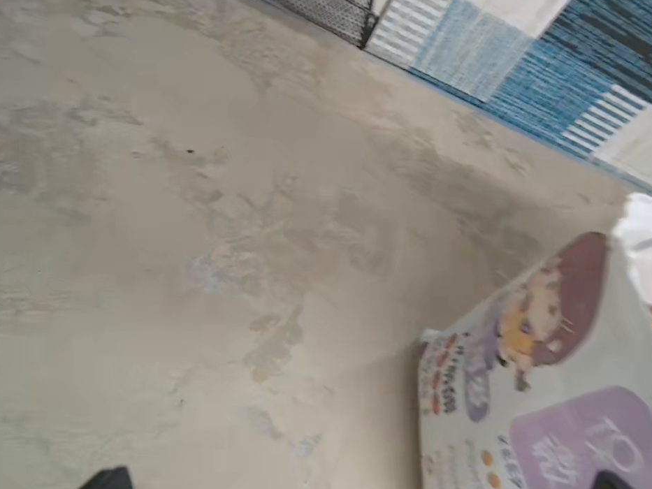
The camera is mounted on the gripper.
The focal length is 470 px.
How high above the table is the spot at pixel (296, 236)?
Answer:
Around 0.000 meters
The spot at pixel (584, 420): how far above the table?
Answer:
Around 0.207 meters
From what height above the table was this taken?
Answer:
Around 0.374 meters
